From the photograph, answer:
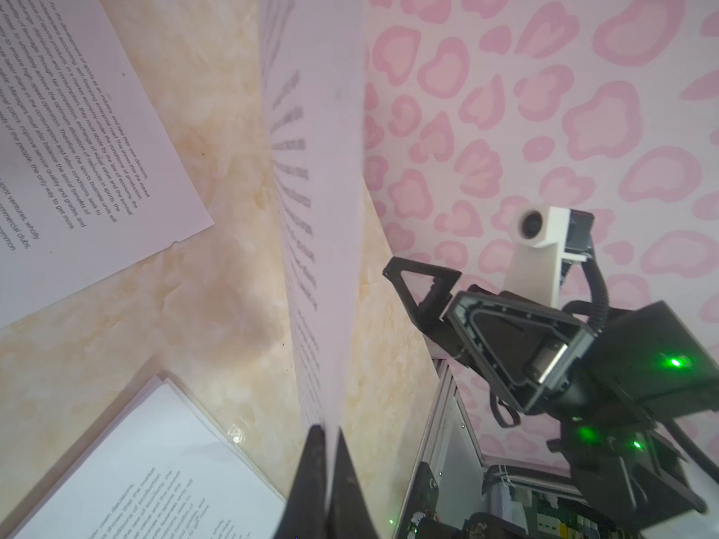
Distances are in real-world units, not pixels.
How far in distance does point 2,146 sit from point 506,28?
0.523 m

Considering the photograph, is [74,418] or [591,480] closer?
[74,418]

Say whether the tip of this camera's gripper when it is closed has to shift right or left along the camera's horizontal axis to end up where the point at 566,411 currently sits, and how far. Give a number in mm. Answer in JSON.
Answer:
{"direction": "right", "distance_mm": 179}

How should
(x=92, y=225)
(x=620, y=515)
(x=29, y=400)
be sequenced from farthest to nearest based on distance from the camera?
(x=620, y=515), (x=92, y=225), (x=29, y=400)

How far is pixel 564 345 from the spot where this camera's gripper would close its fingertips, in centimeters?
16.7

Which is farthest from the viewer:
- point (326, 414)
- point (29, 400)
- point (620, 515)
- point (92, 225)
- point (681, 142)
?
point (681, 142)

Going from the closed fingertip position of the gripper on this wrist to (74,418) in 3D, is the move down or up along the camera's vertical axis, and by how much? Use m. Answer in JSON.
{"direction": "down", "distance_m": 0.035}

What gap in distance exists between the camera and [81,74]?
0.193m

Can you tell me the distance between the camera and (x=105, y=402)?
0.180m

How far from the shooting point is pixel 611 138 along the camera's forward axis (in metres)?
0.429

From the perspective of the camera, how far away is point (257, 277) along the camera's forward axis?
0.297 meters

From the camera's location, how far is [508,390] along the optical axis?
0.651 ft

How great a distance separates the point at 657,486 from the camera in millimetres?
246

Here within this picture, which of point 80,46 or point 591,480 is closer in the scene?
point 80,46

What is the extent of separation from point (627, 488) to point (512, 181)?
37.3 cm

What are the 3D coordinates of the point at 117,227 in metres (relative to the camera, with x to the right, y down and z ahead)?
(-0.176, -0.028, 0.200)

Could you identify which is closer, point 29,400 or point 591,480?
point 29,400

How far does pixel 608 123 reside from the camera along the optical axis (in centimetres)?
42.4

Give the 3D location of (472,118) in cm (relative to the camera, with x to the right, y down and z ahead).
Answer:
(16.5, -21.1, 47.3)

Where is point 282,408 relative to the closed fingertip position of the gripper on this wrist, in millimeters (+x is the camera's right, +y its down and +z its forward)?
(-68, 82, 207)

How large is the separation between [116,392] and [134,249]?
0.310 feet

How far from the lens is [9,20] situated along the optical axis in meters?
0.165

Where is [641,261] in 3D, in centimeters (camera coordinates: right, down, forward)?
(39.7, -1.1, 48.1)

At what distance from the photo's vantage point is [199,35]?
28.0cm

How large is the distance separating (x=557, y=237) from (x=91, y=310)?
0.328 metres

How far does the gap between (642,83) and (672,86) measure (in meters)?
0.027

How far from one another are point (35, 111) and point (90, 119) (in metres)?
0.029
